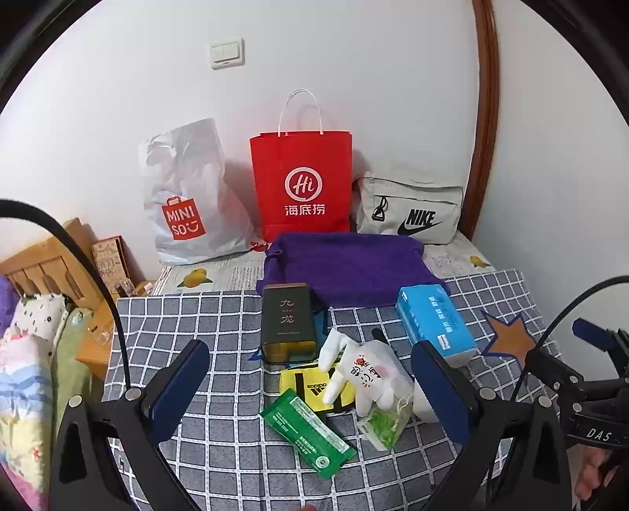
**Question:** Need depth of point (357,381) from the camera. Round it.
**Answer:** About 0.27m

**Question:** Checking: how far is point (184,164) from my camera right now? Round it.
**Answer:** About 0.39m

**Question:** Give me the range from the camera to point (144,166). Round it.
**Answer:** About 0.37m

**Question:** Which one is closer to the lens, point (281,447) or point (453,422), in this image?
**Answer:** Point (453,422)

